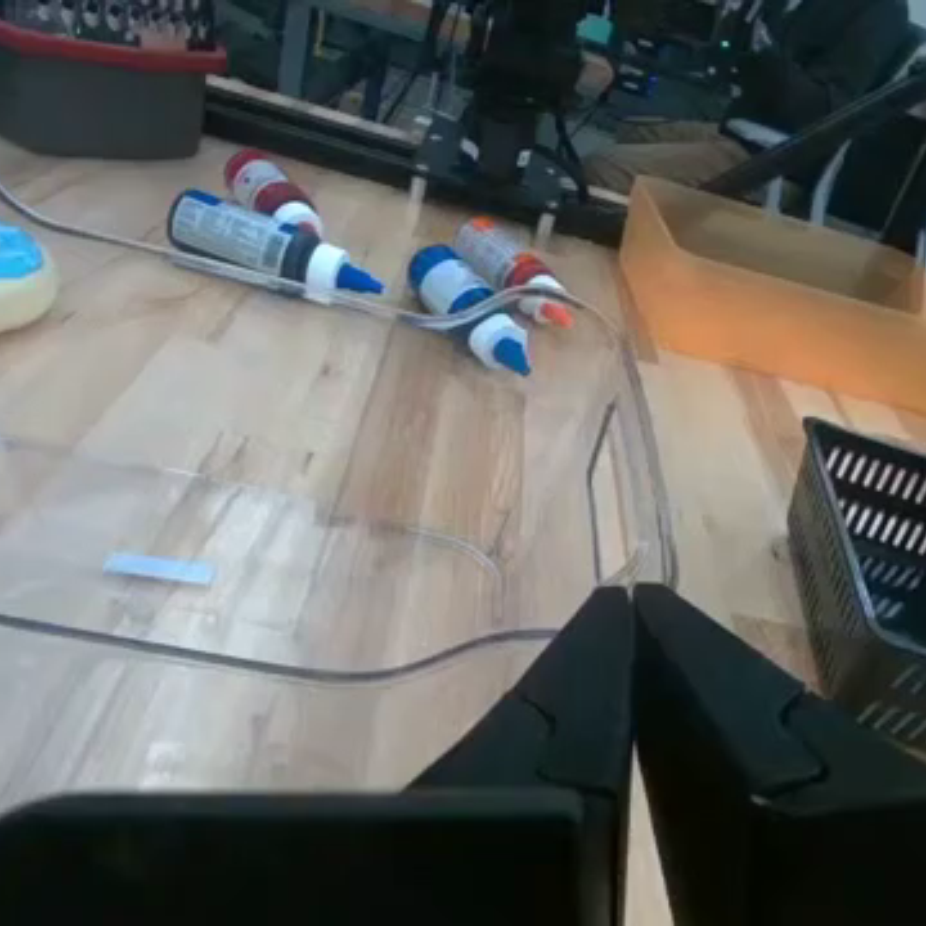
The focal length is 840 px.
A hand sweeping in sideways from the left side of the frame would come level with which one first, the blue cap at (358,281) or the bottle at (214,230)?

the bottle

If the gripper's lateral error is its position minus the bottle at (214,230)'s, with leftward positive in the camera view, is that error negative or positive?

negative

